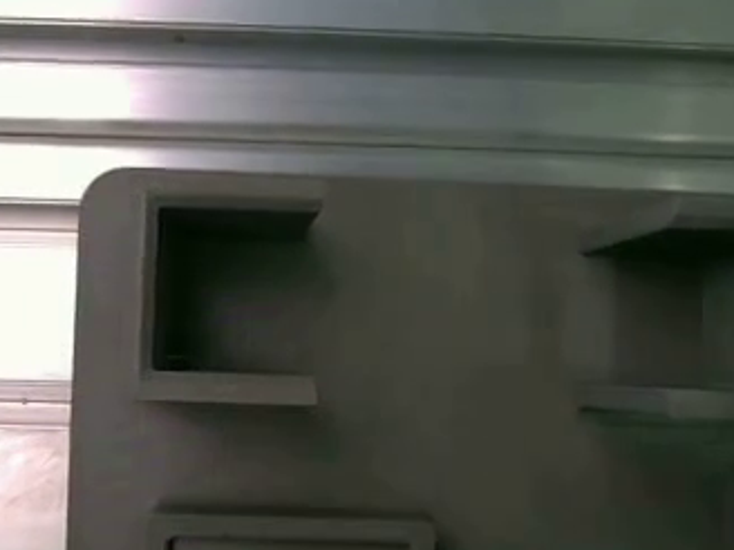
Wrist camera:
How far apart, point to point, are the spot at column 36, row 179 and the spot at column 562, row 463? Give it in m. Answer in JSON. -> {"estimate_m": 0.130}
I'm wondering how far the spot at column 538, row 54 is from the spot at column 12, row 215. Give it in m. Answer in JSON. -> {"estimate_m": 0.123}
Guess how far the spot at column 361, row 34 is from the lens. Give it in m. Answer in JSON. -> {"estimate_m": 0.204}
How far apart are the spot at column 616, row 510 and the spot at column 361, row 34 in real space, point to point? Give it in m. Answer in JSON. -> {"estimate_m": 0.118}
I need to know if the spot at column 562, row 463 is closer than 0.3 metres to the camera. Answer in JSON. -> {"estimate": true}
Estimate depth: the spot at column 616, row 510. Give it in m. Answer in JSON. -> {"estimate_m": 0.198}
